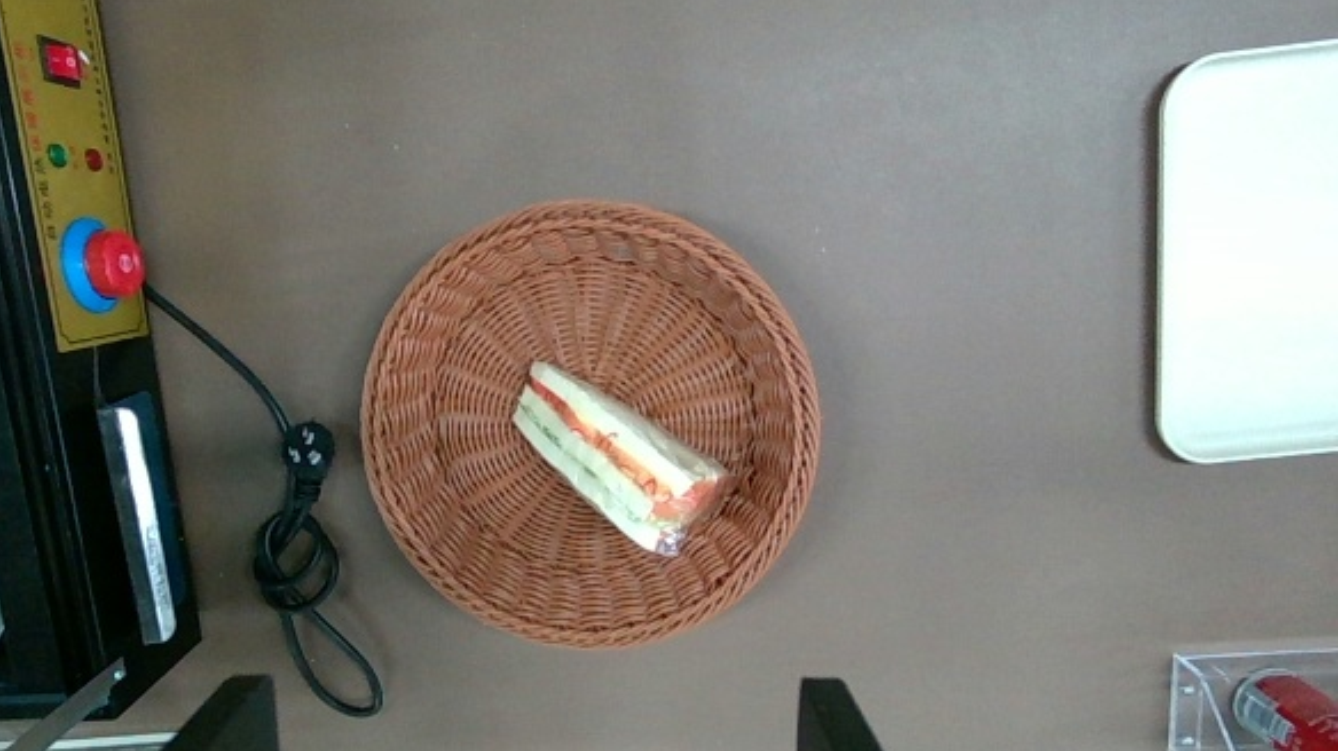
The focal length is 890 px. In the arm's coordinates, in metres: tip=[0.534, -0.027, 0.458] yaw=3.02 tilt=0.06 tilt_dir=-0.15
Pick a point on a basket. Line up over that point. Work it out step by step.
Basket: at (617, 291)
Spot straight below the gripper: (625, 376)
Error right in the picture ≈ -0.006 m
Error up in the picture ≈ 0.057 m
Picture right, in the arm's axes = (cos(yaw), sin(yaw)) = (cos(3.02), sin(3.02)) = (-0.993, 0.121)
Picture up, in the arm's axes = (-sin(yaw), cos(yaw)) = (-0.121, -0.993)
Move = error right × picture right + error up × picture up = -0.006 × (-0.993, 0.121) + 0.057 × (-0.121, -0.993) = (-0.001, -0.057) m
Goal = tip + move = (0.534, -0.027) + (-0.001, -0.057) = (0.533, -0.084) m
Length of the move = √((-0.001)² + (-0.057)²) = 0.057 m
Lined up before moving (within 0.02 m)? 0.057 ≥ 0.02, so no
